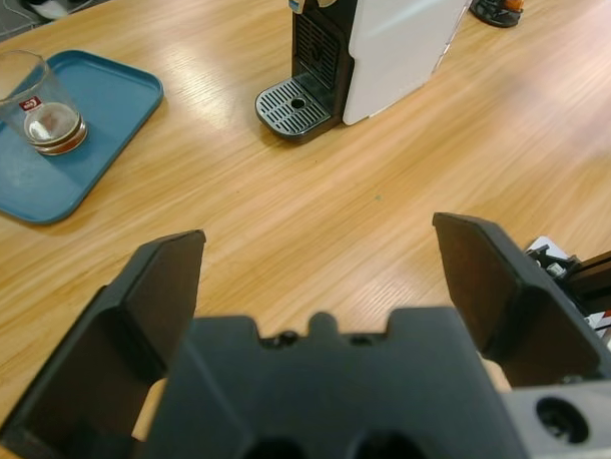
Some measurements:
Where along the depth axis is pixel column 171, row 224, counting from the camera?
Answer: 33.8cm.
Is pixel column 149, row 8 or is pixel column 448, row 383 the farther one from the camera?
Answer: Pixel column 149, row 8.
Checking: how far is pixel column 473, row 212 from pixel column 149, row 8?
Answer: 57.5cm.
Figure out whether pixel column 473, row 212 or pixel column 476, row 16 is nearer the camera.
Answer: Pixel column 473, row 212.
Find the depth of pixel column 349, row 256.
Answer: 33.9cm.
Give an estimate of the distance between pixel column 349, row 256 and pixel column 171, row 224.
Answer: 20.3cm.
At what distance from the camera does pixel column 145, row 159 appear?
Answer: 37.2cm.
